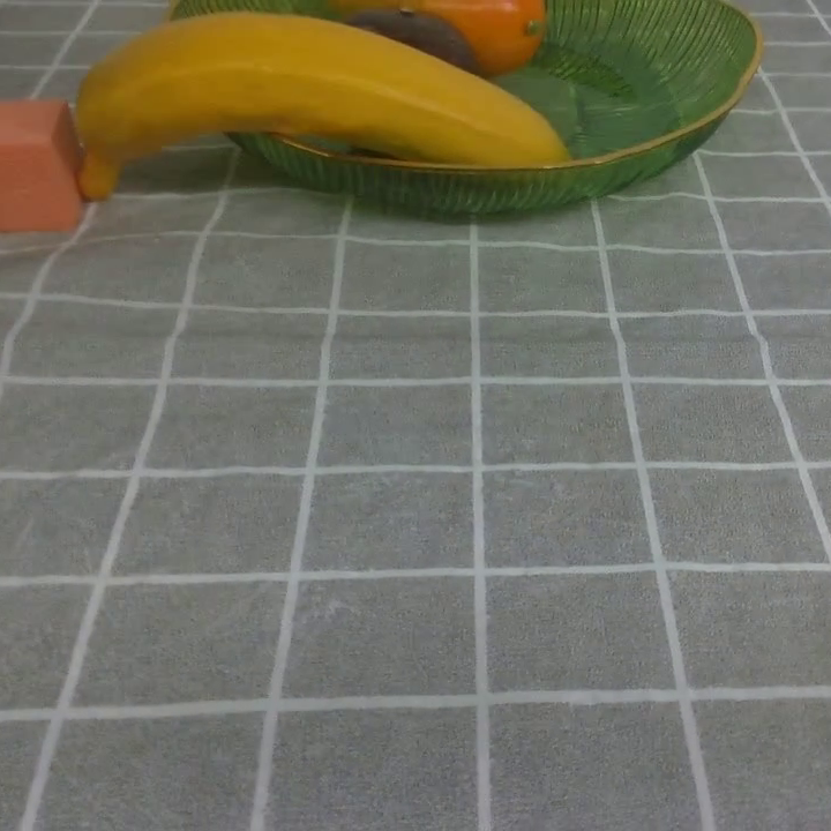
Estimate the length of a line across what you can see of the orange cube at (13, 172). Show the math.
Real size ≈ 4.7 cm
Edges: (12, 100), (15, 232)
Apparent size = √((15 − 12)² + (232 − 100)²) = 132 px
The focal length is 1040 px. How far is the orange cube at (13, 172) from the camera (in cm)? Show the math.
Depth = focal length × real size ÷ apparent size = 1040 × 4.7 ÷ 132 = 37.0 cm
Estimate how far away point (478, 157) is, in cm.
38.0
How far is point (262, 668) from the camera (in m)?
0.251
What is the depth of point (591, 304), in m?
0.368
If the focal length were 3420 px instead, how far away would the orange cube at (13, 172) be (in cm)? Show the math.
Depth = focal length × real size ÷ apparent size = 3420 × 4.7 ÷ 132 = 121.8 cm
